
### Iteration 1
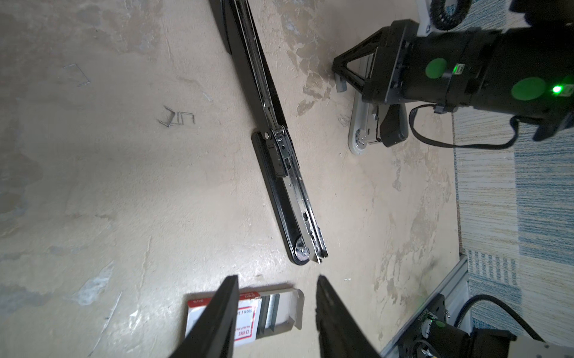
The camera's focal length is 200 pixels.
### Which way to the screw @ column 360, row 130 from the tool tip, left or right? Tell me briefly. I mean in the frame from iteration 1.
From what I can see, right.


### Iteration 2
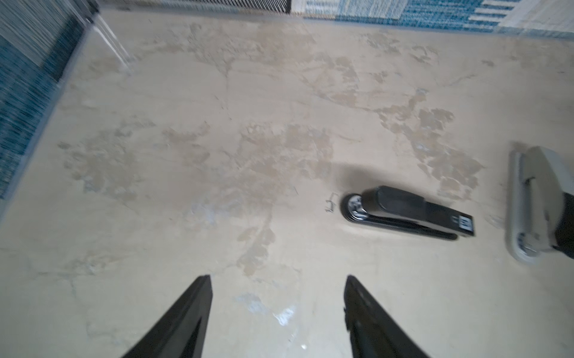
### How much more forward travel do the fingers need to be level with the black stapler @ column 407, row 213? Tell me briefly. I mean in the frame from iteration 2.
107 mm forward.

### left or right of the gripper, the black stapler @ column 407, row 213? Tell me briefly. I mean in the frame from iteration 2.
right

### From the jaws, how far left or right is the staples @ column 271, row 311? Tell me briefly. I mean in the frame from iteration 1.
Roughly 3 mm to the left.

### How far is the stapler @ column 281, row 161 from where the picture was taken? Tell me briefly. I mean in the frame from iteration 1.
Depth: 197 mm.

